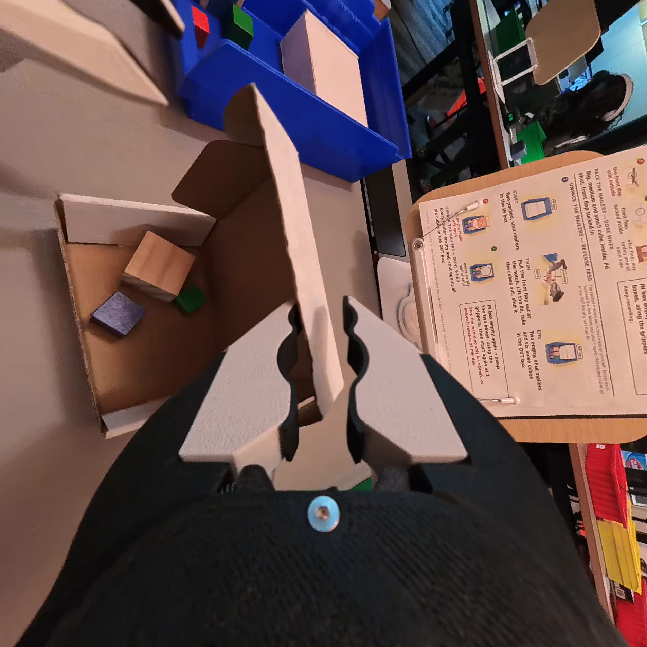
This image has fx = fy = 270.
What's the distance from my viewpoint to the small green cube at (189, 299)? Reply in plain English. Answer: Roughly 9.8 in.
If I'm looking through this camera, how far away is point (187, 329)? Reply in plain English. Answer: Point (187, 329) sits about 10.2 in away.
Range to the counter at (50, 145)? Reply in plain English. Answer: It's about 8.3 in away.
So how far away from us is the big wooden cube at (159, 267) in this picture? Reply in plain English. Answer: Close to 8.4 in.
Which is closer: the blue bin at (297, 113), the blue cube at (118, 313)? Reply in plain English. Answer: the blue cube
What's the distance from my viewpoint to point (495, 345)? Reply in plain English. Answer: Roughly 13.6 in from the viewpoint.
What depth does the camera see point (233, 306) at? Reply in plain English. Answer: About 9.4 in.
